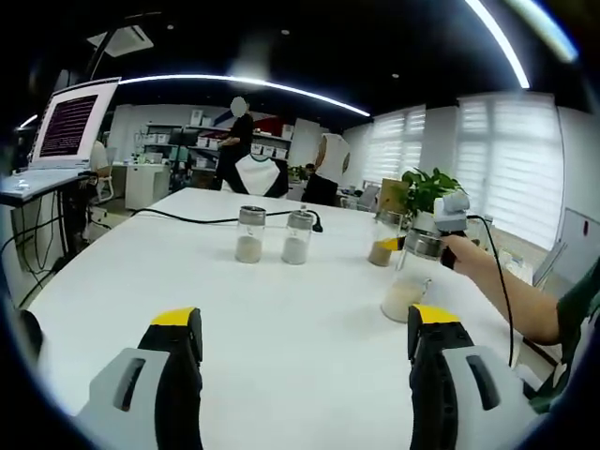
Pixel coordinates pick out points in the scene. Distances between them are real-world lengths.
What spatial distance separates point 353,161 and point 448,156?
2.541 meters

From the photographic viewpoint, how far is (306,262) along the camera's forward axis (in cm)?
37.0

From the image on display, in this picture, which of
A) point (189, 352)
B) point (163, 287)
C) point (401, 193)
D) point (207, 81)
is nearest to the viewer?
point (189, 352)

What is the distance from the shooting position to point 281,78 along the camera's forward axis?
299.4 cm

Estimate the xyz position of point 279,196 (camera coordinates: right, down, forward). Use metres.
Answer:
(-0.179, -0.181, 1.310)

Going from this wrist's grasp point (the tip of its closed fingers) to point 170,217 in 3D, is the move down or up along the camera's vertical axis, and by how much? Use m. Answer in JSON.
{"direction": "up", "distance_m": 0.065}

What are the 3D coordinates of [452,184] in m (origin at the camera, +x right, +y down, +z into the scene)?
(0.706, -0.190, 0.756)

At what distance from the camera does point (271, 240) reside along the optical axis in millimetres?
448

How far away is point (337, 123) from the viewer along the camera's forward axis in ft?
16.036

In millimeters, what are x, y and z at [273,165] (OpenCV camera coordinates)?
(-230, -400, 1316)

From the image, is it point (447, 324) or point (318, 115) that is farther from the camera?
point (318, 115)

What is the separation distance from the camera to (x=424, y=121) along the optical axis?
2497 millimetres

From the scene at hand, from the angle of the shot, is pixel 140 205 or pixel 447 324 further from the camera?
pixel 140 205

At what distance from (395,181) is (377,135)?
331.2 cm

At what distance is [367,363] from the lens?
5.99 inches

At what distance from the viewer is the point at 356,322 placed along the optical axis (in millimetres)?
218

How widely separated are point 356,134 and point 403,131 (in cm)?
160.1

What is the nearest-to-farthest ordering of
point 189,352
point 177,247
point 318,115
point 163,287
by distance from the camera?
point 189,352 < point 163,287 < point 177,247 < point 318,115

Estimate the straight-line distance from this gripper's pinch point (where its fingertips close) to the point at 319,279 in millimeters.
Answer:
195

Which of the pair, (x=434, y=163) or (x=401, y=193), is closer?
(x=401, y=193)

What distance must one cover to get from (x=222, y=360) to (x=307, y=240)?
24.7 centimetres

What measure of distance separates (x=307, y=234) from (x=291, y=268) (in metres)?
0.065

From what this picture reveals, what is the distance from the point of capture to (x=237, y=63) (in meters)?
2.454

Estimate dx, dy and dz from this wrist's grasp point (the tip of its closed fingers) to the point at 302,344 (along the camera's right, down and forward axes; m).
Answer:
(-0.002, 0.070, 0.046)

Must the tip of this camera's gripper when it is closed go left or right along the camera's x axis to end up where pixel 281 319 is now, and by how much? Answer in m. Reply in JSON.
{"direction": "left", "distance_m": 0.025}

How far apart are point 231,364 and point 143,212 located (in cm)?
52.0

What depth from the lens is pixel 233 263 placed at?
30.2 cm
